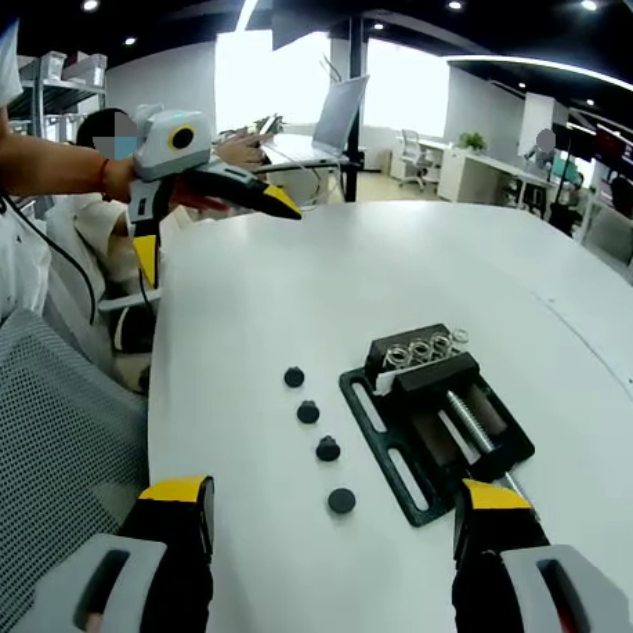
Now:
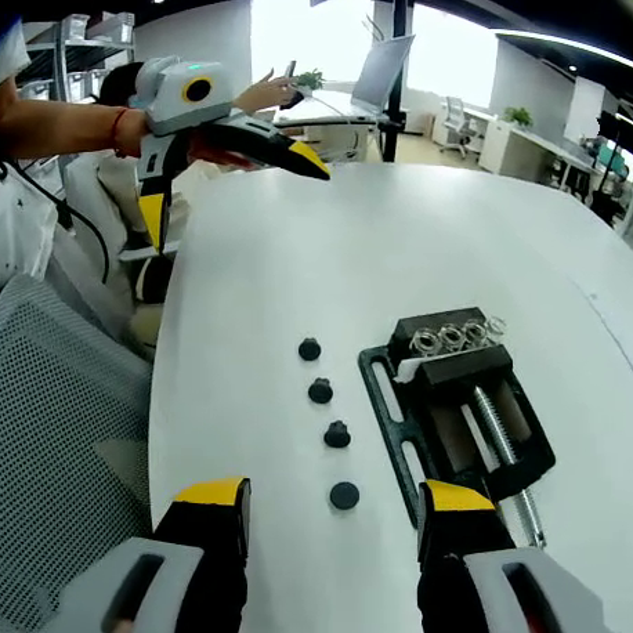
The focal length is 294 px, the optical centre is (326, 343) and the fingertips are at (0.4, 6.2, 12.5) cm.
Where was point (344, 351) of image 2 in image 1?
[326, 376]
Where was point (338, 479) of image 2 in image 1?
[334, 486]
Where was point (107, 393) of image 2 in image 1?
[105, 427]
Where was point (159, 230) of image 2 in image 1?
[154, 268]
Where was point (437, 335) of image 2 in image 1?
[407, 349]
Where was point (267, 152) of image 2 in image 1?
[243, 196]
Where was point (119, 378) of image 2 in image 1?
[116, 413]
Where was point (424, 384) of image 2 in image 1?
[401, 393]
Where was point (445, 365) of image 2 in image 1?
[418, 374]
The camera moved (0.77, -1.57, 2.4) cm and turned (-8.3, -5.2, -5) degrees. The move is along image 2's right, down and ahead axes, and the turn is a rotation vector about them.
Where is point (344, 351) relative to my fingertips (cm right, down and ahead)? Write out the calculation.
Same point in image 1: (326, 376)
Lens distortion: small
With the camera's turn undone = (326, 376) rotated by (8.3, 5.2, 5) degrees = (352, 334)
Shift in y = 334 − 351 = -17 px
Pixels from centre = 334 − 343 = -9 px
Depth = (focal length × move down − pixels from centre × move ahead) / shift = (294 × (-1.57) − (-9) × 2.4) / (-17) = (-461.58 − (-21.6)) / (-17) = -439.98 / (-17) = 25.9 cm
Right of the camera = (x − centre x) × depth / focal length = (344 − 326) × 25.9 / 294 = 1.6 cm
Down from the camera = (y − centre y) × depth / focal length = (351 − 343) × 25.9 / 294 = 0.7 cm
From the fingertips = (right, down, depth) − fingertips = (1.6, 0.7, 25.9) − (0.4, 6.2, 12.5) = (1.2, -5.5, 13.4) cm
Between the fingers? no
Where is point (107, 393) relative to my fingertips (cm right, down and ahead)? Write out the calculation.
Same point in image 1: (105, 427)
Lens distortion: too large to triangulate
Estimated depth ≈ 20.0 cm
Right of the camera ≈ -19.0 cm
Down from the camera ≈ 4.3 cm
From the fingertips = (right, down, depth) − fingertips = (-19.0, 4.3, 20.0) − (0.4, 6.2, 12.5) = (-19.4, -1.9, 7.5) cm
Between the fingers? no
